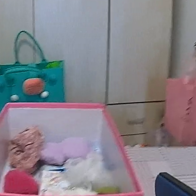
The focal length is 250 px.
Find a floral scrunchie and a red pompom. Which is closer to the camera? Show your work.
Floral scrunchie: pixel (25, 149), depth: about 44.7 cm
Red pompom: pixel (20, 182), depth: about 38.6 cm
Compare the depths: 38.6 < 44.7
Answer: red pompom
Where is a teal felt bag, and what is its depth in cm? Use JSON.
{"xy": [33, 87], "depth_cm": 94.8}
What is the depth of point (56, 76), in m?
0.98
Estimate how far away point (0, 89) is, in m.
0.95
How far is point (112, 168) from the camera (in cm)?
40.7
